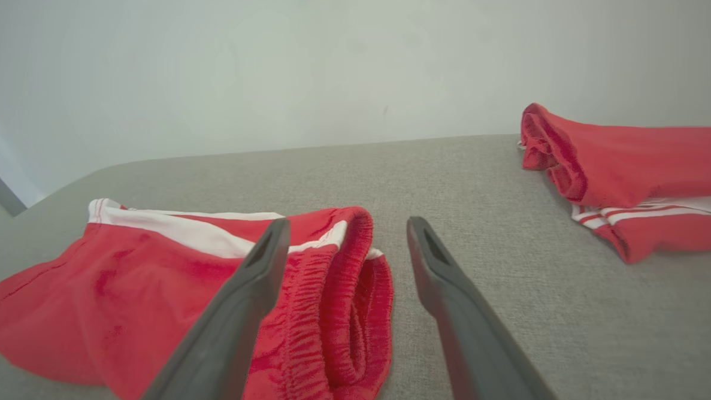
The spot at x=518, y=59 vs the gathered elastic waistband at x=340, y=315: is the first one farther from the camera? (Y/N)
Y.
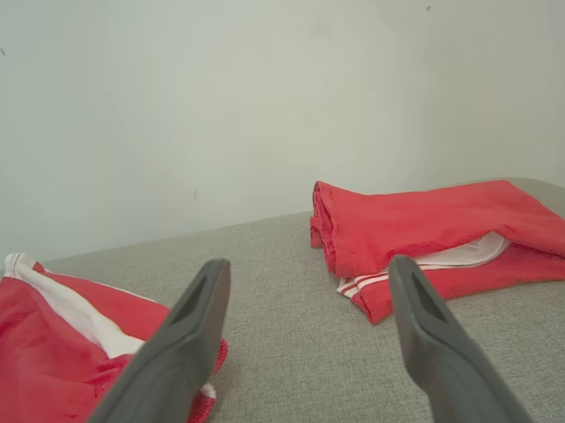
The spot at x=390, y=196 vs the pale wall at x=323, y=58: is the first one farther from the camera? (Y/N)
N.
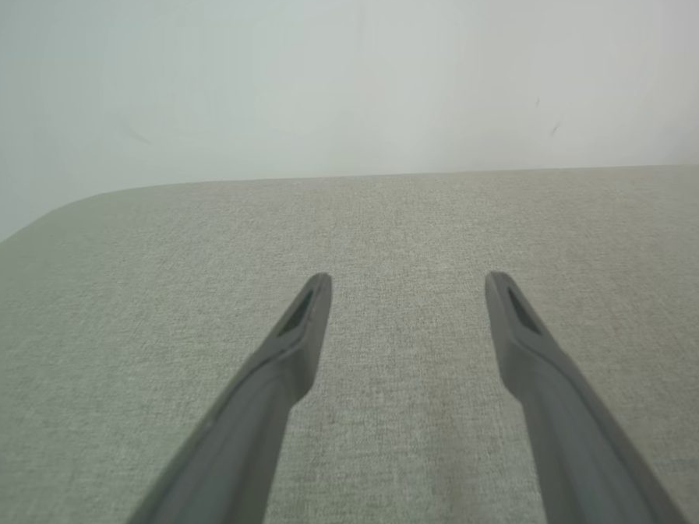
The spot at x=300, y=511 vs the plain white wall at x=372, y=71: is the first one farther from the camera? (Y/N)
N.
